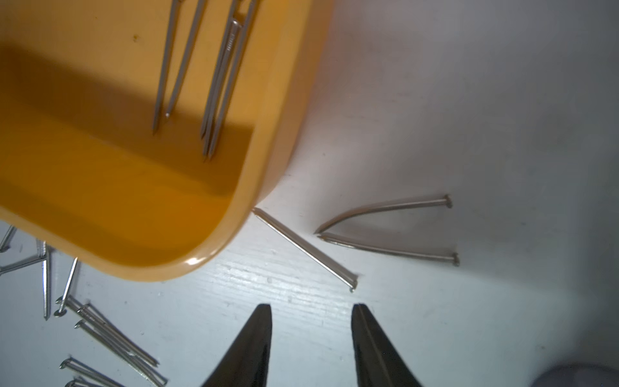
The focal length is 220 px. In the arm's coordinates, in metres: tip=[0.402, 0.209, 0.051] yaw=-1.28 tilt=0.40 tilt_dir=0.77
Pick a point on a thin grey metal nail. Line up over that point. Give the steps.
Thin grey metal nail: pixel (338, 270)
Where the gripper would land: (323, 272)
Gap right in the picture ~ 0.010 m
Gap up in the picture ~ 0.002 m
Picture right, in the arm's axes = (cos(yaw), sin(yaw)) = (cos(-1.28), sin(-1.28)) = (0.287, -0.958)
Picture up, in the arm's axes = (-sin(yaw), cos(yaw)) = (0.958, 0.287)
Move = gap right * picture right + gap up * picture up = 0.010 * (0.287, -0.958) + 0.002 * (0.958, 0.287) = (0.005, -0.009) m
Goal = tip + move = (0.402, 0.209) + (0.005, -0.009) = (0.407, 0.200) m
Length of the move = sqrt(0.005**2 + (-0.009)**2) = 0.010 m
Lined up before the move (within 0.02 m)? 0.010 < 0.02, so yes
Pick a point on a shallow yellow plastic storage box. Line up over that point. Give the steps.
Shallow yellow plastic storage box: pixel (119, 192)
Where the gripper would land: (323, 272)
Gap right in the picture ~ -0.100 m
Gap up in the picture ~ 0.048 m
Picture right, in the arm's axes = (cos(yaw), sin(yaw)) = (cos(-1.28), sin(-1.28)) = (0.287, -0.958)
Picture up, in the arm's axes = (-sin(yaw), cos(yaw)) = (0.958, 0.287)
Move = gap right * picture right + gap up * picture up = -0.100 * (0.287, -0.958) + 0.048 * (0.958, 0.287) = (0.017, 0.110) m
Goal = tip + move = (0.402, 0.209) + (0.017, 0.110) = (0.419, 0.319) m
Length of the move = sqrt(0.017**2 + 0.110**2) = 0.111 m
Lined up before the move (within 0.02 m)? 0.111 >= 0.02, so no
